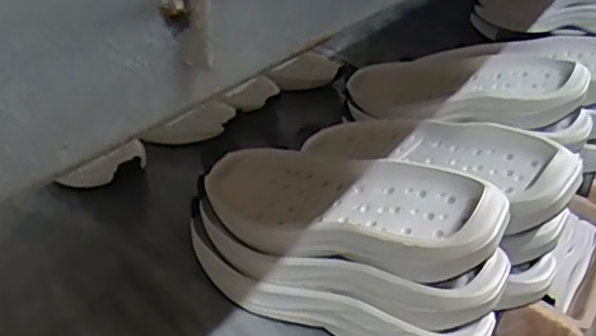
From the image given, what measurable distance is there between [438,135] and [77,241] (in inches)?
14.77

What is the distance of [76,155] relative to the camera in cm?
8.9

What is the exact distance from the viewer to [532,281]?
1.896 feet

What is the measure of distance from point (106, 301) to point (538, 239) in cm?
38.1

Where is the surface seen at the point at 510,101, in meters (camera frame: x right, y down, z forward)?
(0.239, -0.075, 0.736)

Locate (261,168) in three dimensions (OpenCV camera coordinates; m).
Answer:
(-0.037, 0.000, 0.655)

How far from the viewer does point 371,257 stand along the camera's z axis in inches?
20.19

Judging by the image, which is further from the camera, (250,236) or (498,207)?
(250,236)

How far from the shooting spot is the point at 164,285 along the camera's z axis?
0.609 m

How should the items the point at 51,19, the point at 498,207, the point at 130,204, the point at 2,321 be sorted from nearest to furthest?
the point at 51,19 → the point at 498,207 → the point at 2,321 → the point at 130,204

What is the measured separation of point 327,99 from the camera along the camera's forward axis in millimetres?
1017

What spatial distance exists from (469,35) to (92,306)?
0.957 m

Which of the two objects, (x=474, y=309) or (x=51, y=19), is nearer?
(x=51, y=19)

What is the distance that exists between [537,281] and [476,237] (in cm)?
15.3

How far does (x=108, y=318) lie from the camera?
0.569 meters

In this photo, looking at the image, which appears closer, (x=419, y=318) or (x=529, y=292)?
(x=419, y=318)

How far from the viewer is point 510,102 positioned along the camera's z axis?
0.736 meters

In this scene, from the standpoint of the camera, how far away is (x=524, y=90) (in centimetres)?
74.7

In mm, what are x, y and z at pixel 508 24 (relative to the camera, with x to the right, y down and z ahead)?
(420, -286, 1306)

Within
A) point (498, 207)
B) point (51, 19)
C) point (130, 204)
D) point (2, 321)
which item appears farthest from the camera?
point (130, 204)

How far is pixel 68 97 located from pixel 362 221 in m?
0.463

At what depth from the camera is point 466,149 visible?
2.004ft

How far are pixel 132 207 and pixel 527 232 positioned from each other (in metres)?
0.409
